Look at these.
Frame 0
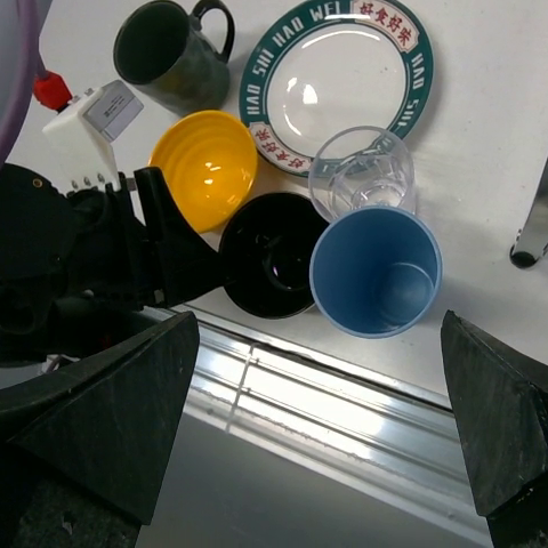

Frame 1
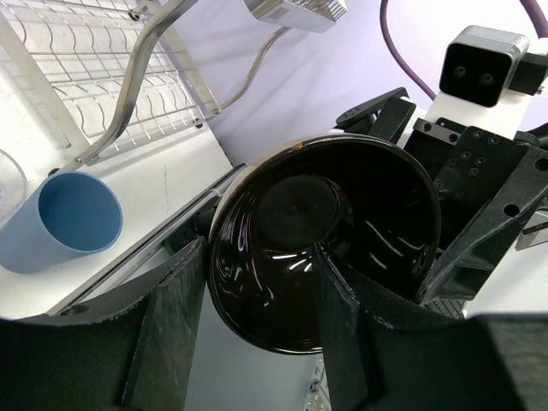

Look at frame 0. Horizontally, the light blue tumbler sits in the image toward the right.
